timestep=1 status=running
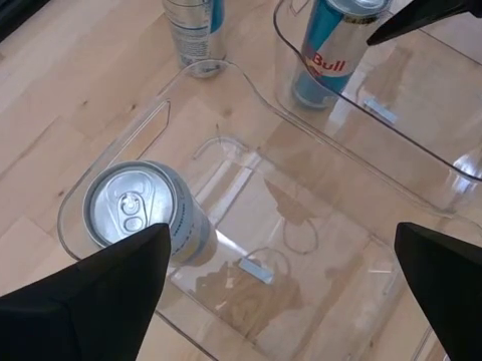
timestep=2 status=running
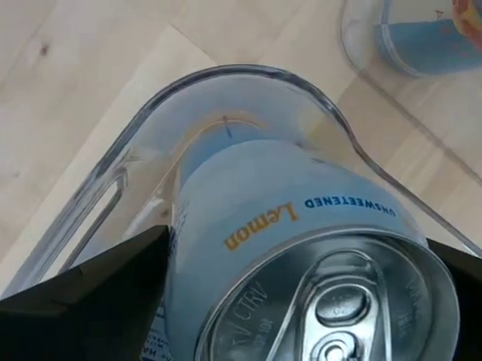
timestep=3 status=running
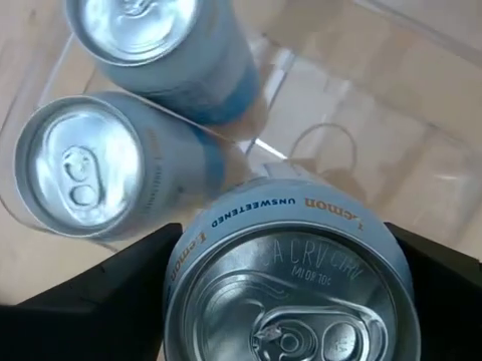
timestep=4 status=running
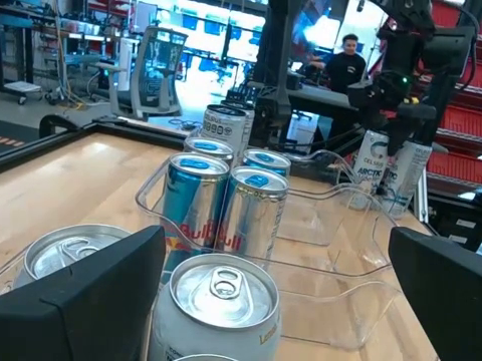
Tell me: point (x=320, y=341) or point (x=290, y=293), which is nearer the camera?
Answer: point (x=320, y=341)
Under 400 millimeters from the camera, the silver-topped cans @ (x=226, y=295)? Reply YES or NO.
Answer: YES
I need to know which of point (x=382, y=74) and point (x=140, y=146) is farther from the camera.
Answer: point (x=140, y=146)
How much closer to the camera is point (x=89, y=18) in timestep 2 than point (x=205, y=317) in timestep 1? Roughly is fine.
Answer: 130 millimeters
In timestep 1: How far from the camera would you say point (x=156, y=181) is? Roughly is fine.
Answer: 199 millimeters
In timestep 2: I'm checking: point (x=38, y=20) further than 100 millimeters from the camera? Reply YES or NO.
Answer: YES
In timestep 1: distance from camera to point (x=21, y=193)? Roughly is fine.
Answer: 322 millimeters
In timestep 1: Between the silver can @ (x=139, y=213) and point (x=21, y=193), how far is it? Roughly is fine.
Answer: 201 millimeters
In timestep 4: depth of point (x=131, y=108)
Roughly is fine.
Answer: 2225 millimeters
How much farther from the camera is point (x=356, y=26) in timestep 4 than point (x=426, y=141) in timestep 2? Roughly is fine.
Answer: 2697 millimeters
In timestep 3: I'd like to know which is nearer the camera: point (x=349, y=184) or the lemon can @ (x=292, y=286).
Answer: the lemon can @ (x=292, y=286)
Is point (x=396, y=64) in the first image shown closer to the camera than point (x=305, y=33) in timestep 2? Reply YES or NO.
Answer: NO
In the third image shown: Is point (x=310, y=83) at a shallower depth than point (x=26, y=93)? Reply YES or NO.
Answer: YES
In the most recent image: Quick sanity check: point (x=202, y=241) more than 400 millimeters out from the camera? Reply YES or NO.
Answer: NO
